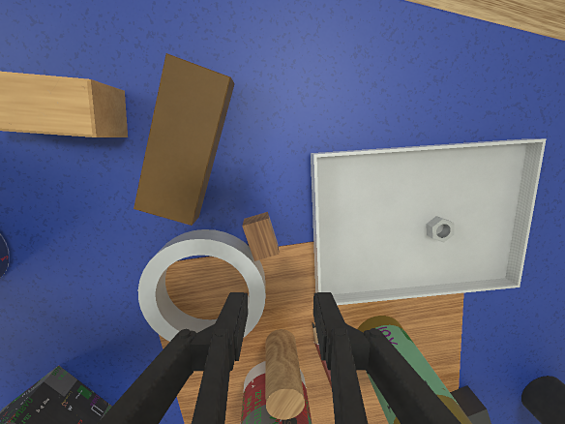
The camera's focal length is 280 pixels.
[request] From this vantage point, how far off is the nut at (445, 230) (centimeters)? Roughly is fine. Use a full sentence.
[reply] The nut at (445, 230) appears at a camera distance of 25 centimetres.
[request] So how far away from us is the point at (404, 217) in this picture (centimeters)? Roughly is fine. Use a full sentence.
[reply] Measured from the camera, the point at (404, 217) is 25 centimetres away.
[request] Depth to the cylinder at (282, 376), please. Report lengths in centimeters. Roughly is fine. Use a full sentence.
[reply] The camera depth at the cylinder at (282, 376) is 22 centimetres.
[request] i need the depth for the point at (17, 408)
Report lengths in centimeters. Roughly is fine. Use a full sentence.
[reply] The range from the camera to the point at (17, 408) is 23 centimetres.
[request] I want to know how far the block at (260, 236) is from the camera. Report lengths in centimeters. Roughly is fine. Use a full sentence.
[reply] The camera's distance to the block at (260, 236) comes out to 23 centimetres.
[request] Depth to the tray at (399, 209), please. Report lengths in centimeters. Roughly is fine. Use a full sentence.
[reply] The estimated depth of the tray at (399, 209) from the camera is 25 centimetres.
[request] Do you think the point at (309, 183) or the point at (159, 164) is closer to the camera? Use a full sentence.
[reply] Comparing the point at (309, 183) with the point at (159, 164), the nearer to the camera is the point at (159, 164).
